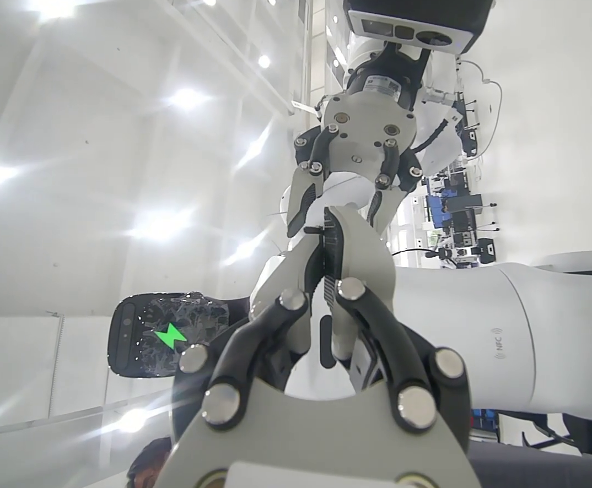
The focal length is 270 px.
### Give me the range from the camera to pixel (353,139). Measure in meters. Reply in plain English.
The depth of pixel (353,139) is 0.185 m.

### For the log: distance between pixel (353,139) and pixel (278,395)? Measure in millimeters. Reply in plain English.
In the real scene, pixel (353,139) and pixel (278,395) are separated by 172 mm, point to point.

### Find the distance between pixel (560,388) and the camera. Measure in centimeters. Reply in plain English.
From the lens, pixel (560,388) is about 28.6 cm away.

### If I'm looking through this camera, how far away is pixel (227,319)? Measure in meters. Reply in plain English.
The distance between the lens and pixel (227,319) is 0.531 m.

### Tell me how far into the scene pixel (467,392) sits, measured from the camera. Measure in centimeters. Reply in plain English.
Looking through the camera, pixel (467,392) is about 6.2 cm away.

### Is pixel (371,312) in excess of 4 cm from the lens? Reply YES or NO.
YES

